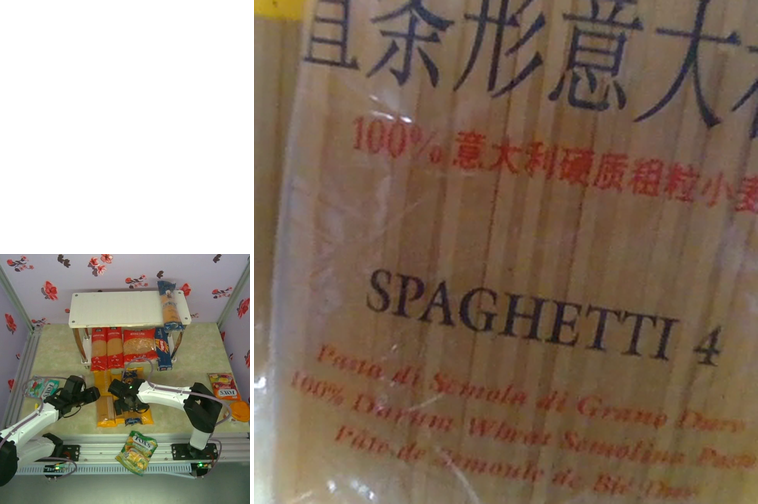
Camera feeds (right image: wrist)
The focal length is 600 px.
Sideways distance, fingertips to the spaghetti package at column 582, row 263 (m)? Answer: 0.013 right
